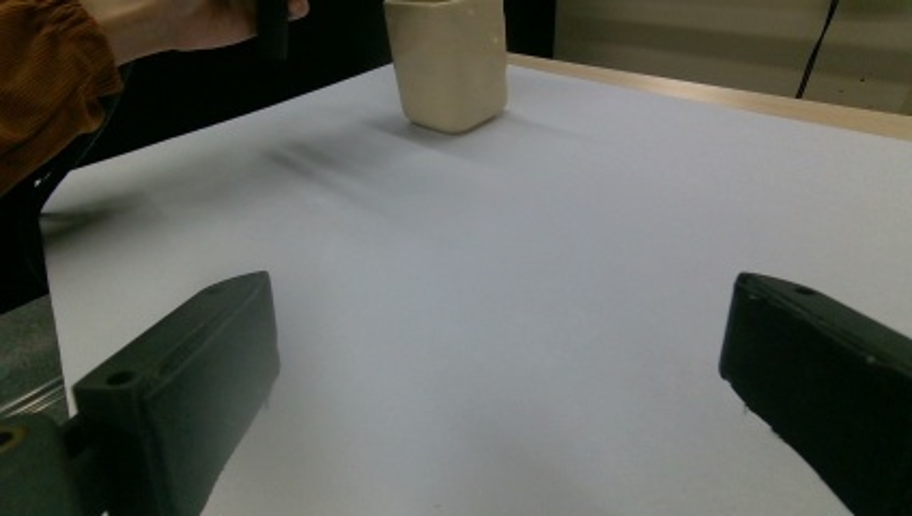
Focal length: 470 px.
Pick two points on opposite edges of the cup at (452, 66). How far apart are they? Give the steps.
True span ≈ 9.9 cm
Edge pixels: (394, 66), (506, 66)
Apparent span = 506 - 394 = 112 px
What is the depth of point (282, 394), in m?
0.217
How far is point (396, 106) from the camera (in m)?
0.507
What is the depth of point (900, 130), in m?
0.372
